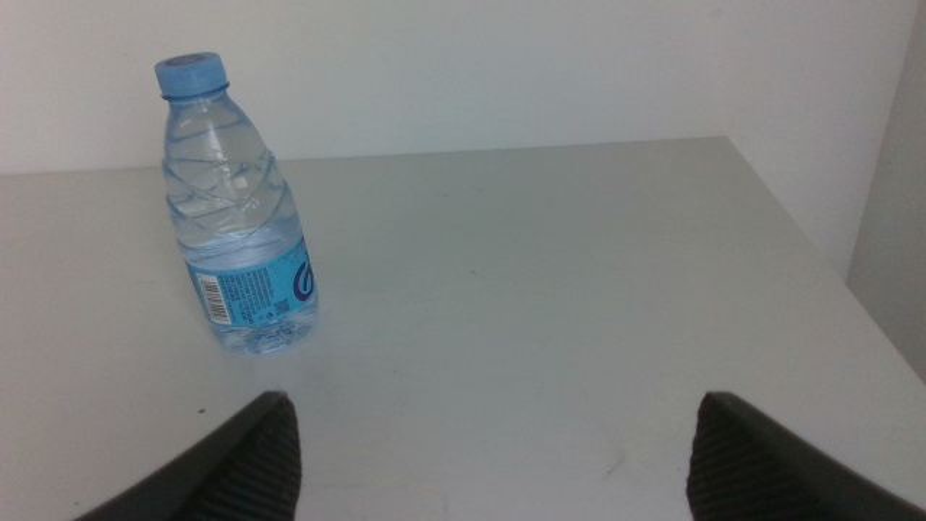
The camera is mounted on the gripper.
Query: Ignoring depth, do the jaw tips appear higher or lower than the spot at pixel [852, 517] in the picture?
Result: Higher.
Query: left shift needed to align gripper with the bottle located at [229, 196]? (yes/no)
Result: Yes.
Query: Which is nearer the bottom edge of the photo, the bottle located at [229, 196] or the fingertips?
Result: The fingertips.
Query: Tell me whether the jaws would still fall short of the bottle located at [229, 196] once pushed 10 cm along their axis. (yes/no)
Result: Yes.
